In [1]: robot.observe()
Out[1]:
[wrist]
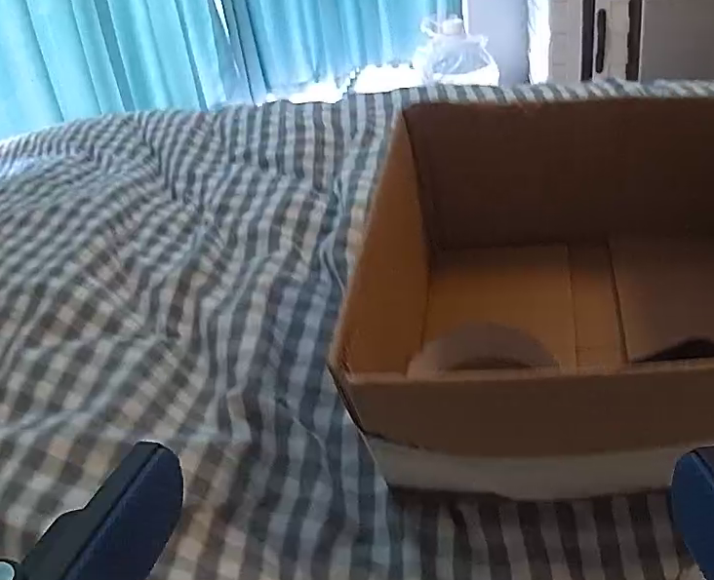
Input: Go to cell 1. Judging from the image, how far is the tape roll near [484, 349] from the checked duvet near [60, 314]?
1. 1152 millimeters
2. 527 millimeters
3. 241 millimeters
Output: 3.
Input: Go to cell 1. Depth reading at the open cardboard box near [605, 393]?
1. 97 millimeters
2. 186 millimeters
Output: 2.
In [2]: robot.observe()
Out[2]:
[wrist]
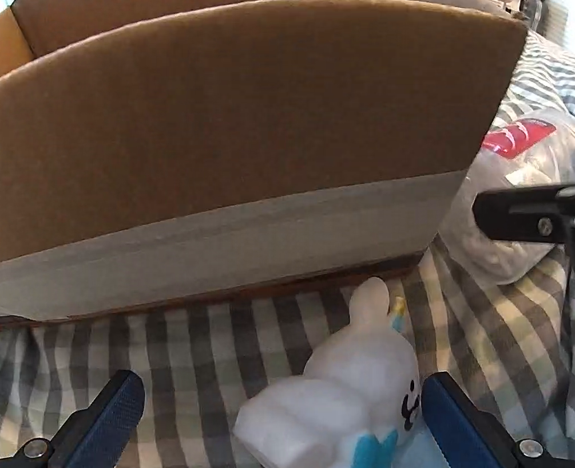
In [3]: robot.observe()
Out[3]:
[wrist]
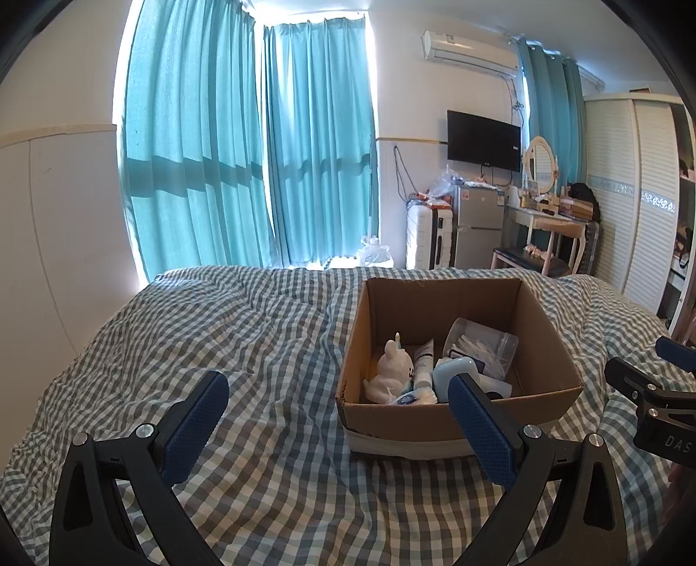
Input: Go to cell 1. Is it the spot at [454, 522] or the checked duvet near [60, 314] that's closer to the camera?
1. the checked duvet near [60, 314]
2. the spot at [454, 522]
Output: 2.
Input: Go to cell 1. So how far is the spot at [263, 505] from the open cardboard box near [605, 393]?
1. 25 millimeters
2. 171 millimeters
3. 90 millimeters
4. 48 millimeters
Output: 2.
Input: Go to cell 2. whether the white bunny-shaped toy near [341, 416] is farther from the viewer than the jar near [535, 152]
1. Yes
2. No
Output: 2.
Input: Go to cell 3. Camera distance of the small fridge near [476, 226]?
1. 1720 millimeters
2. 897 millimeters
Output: 1.
